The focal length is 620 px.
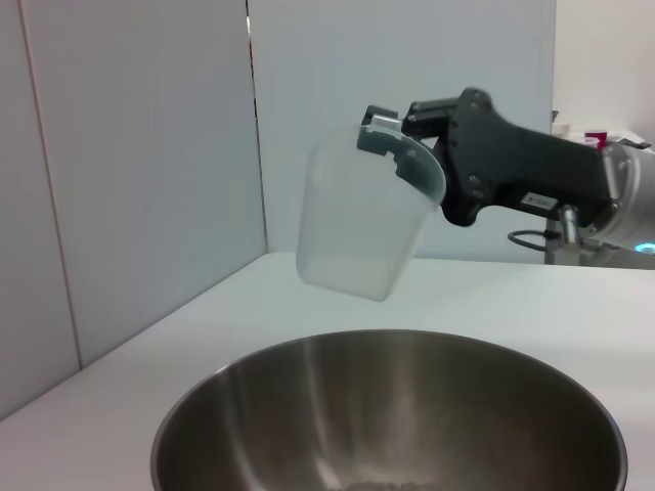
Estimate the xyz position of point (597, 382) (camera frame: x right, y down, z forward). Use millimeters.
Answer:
(222, 108, 506)

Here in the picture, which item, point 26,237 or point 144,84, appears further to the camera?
point 144,84

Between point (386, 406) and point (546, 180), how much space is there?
0.573 feet

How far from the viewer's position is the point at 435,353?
1.312ft

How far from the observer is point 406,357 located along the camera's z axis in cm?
40.6

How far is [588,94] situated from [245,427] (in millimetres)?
2398

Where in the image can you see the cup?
(358, 219)

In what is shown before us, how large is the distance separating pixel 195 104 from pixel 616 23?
2.10 m

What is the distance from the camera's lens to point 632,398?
47.8cm

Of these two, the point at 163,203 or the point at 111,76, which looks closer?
the point at 111,76

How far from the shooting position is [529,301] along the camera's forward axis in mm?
686

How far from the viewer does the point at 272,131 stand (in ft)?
2.91

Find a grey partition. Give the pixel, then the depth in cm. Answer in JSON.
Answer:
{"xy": [124, 184], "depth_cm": 62.8}

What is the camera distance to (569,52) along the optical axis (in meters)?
2.40

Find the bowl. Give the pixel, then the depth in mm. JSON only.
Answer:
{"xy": [389, 410], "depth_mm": 406}

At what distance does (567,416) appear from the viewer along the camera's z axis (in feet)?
1.08

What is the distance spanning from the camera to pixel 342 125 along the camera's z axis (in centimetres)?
85.6

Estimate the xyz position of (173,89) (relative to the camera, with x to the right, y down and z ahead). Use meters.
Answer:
(-0.163, -0.177, 0.697)

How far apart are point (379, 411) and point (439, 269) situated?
1.404ft

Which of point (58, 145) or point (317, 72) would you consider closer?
point (58, 145)
